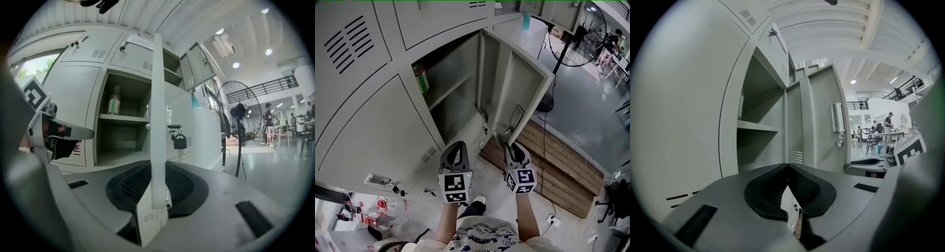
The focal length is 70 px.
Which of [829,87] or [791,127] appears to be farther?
[791,127]

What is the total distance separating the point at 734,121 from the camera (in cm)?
10.7

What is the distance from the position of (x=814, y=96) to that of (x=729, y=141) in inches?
12.12

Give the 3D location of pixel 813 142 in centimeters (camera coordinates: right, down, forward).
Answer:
(9.6, 6.1, 26.0)

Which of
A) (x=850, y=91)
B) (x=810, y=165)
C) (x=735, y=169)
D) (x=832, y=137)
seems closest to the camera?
(x=735, y=169)

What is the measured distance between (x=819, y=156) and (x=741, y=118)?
1.803 ft

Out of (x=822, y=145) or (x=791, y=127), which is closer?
(x=822, y=145)

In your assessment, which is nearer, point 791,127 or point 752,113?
point 791,127

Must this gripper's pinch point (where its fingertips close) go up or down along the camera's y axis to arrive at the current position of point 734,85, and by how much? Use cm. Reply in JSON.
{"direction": "up", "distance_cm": 12.3}

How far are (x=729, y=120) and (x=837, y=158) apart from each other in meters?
0.310

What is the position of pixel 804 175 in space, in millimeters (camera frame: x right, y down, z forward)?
(18, 53, 69)

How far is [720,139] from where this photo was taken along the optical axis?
0.272 feet

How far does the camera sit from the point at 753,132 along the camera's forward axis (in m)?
0.438

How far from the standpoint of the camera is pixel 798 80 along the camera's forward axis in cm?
32.4

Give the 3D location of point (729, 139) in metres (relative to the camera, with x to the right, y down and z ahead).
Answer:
(-0.090, 0.021, 0.097)

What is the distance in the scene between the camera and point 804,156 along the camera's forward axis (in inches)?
11.06

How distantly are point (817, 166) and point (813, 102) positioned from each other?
9.86 inches

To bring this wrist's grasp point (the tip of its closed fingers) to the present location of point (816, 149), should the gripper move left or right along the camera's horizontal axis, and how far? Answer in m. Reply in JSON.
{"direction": "right", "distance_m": 0.099}

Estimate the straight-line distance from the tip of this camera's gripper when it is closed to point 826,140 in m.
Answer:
0.187

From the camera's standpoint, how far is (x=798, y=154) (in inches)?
12.00

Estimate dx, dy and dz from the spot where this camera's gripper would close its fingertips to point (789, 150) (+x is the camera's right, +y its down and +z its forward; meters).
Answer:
(0.001, 0.063, 0.223)

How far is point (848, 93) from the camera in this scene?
470.3cm

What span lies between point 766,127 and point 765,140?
141 mm

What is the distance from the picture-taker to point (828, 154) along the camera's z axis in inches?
9.21

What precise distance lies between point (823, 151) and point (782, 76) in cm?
37.0

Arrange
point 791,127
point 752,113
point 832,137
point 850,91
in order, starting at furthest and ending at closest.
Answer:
1. point 850,91
2. point 752,113
3. point 791,127
4. point 832,137

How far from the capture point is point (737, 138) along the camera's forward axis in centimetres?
49.4
